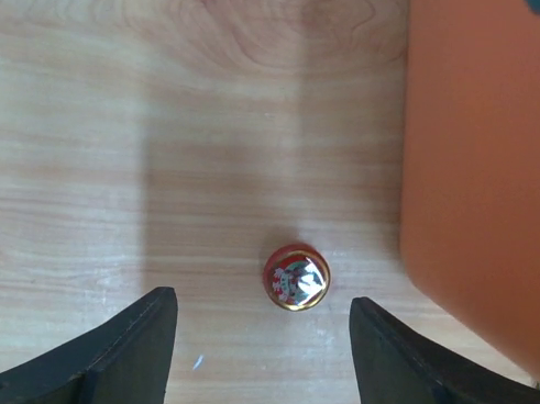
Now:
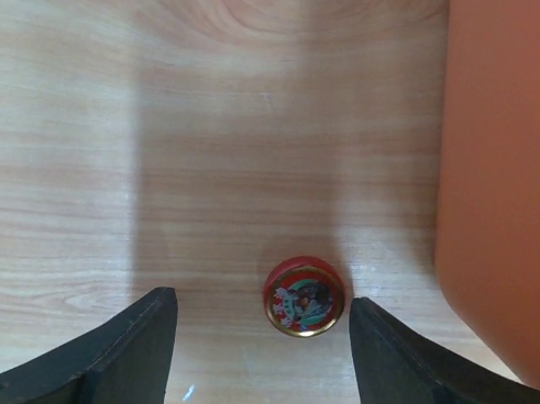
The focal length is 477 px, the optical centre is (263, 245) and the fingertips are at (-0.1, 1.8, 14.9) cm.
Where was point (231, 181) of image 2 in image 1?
[239, 182]
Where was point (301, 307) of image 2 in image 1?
[295, 285]
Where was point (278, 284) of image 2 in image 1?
[276, 266]
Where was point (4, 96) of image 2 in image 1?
[59, 109]
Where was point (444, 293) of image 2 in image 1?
[411, 277]
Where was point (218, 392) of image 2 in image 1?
[222, 361]
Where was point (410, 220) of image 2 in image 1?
[380, 216]
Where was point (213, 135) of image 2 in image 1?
[227, 145]
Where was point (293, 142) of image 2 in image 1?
[289, 152]
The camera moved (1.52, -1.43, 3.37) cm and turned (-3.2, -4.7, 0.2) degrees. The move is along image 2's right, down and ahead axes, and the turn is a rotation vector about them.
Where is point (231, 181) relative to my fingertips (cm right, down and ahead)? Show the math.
Match in image 1: (239, 182)
Lens distortion: small
Without the rotation = (239, 182) rotated by (3.2, 4.7, -0.2) degrees = (278, 155)
Parallax in x = 278 − 231 = 47 px
Pixels from centre = 278 − 263 = 15 px
Depth = (focal length × move right − pixels from centre × move ahead) / parallax = (477 × 1.52 − 15 × 3.37) / 47 = (725.04 − 50.55) / 47 = 674.49 / 47 = 14.4 cm
Right of the camera = (x − centre x) × depth / focal length = (231 − 263) × 14.4 / 477 = -1.0 cm
Down from the camera = (y − centre y) × depth / focal length = (181 − 245) × 14.4 / 477 = -1.9 cm
Offset = (right, down, depth) − fingertips = (-1.0, -1.9, 14.4) − (-0.1, 1.8, 14.9) = (-0.9, -3.7, -0.5) cm
Would the fingertips close on that exact spot? no
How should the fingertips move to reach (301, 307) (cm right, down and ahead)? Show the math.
Match in image 1: (295, 285)
Lens distortion: small
Without the rotation = (295, 285) rotated by (3.2, 4.7, -0.2) degrees = (335, 258)
Parallax in y = 258 − 307 = -49 px
Pixels from centre = 258 − 245 = 13 px
Depth = (focal length × move down − pixels from centre × move ahead) / parallax = (477 × (-1.43) − 13 × 3.37) / (-49) = (-682.11 − 43.81) / (-49) = -725.92 / (-49) = 14.8 cm
Right of the camera = (x − centre x) × depth / focal length = (301 − 263) × 14.8 / 477 = 1.2 cm
Down from the camera = (y − centre y) × depth / focal length = (307 − 245) × 14.8 / 477 = 1.9 cm
Offset = (right, down, depth) − fingertips = (1.2, 1.9, 14.8) − (-0.1, 1.8, 14.9) = (1.3, 0.1, -0.1) cm
Would the fingertips close on that exact spot? yes
